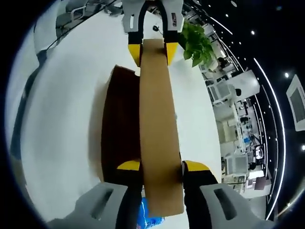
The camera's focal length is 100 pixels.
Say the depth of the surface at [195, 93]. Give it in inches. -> 27.1
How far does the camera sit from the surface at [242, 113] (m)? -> 3.588
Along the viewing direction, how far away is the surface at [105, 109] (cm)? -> 18.3
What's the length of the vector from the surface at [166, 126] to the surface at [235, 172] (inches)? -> 88.4
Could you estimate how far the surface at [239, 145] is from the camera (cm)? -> 186.4
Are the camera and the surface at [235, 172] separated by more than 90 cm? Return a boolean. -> True
